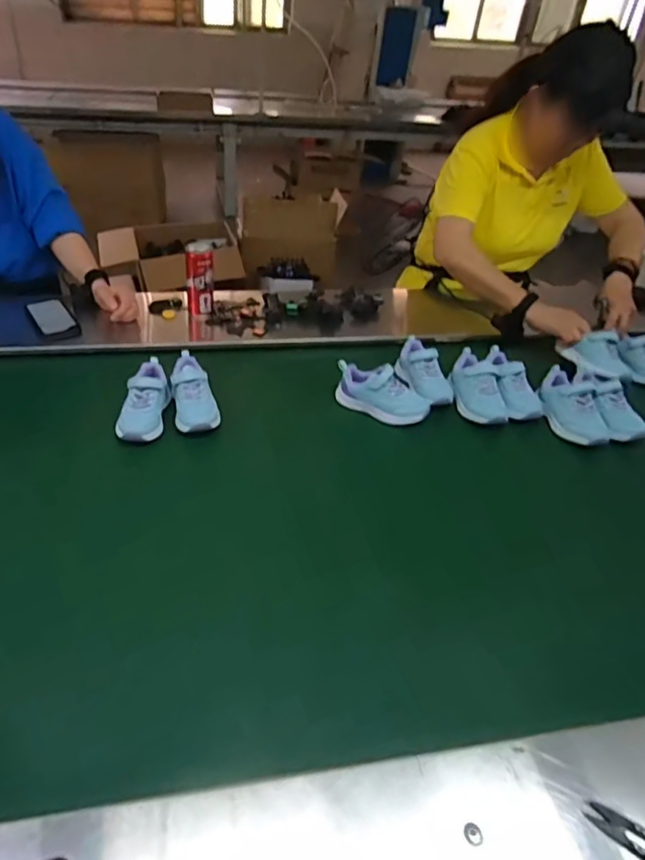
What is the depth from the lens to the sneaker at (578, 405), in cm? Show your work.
Edge pixels: (557, 365), (584, 446)
Actual size parallel to the image plane ≈ 15.2 cm
Size in pixels = √((584 - 557)² + (446 - 365)²) = 85 px
Focal length ≈ 540 px
Depth = focal length × actual size / size in pixels = 540 × 15.2 / 85 = 96.6 cm
